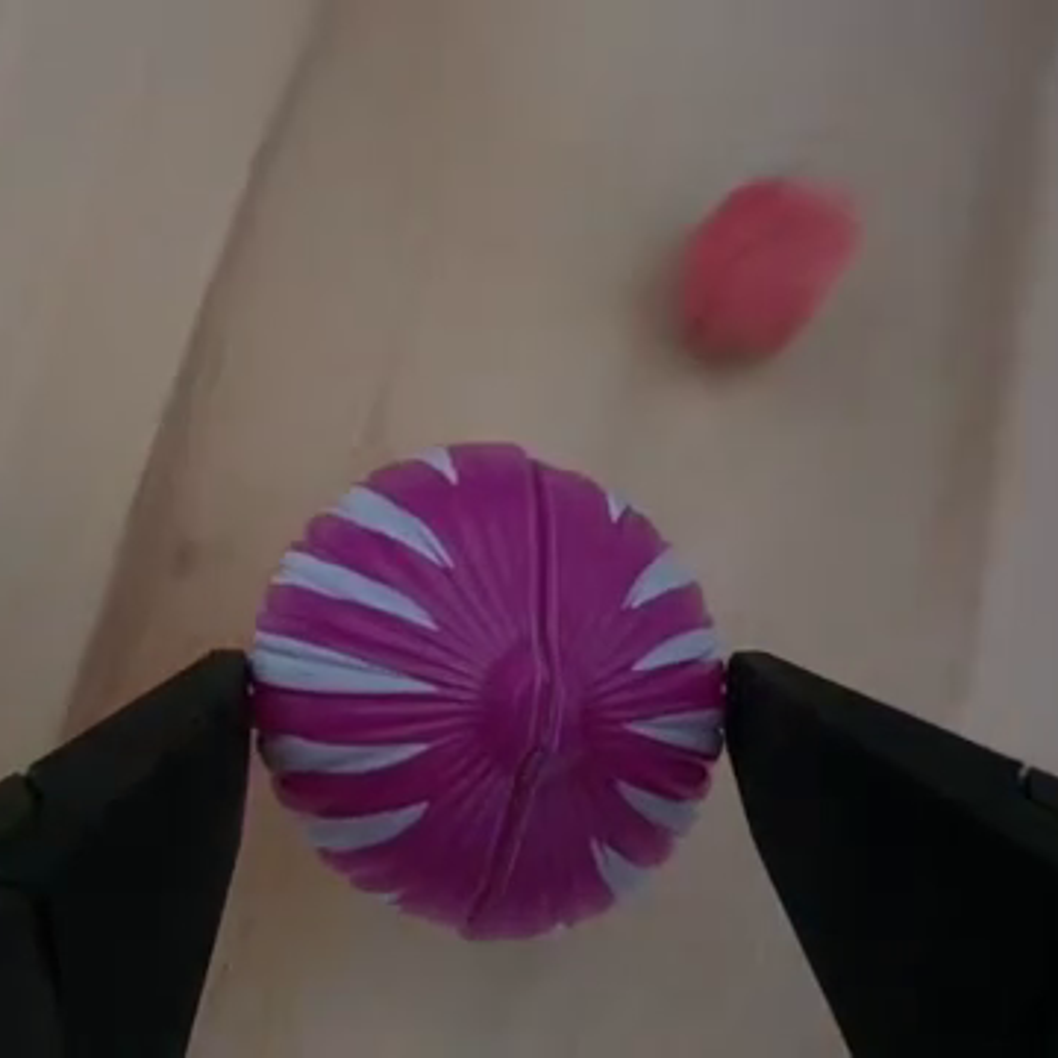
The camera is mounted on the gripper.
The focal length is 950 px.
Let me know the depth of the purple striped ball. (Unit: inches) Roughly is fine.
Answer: I'd estimate 4 in.
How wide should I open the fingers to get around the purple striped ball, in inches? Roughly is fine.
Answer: Something like 2 in.
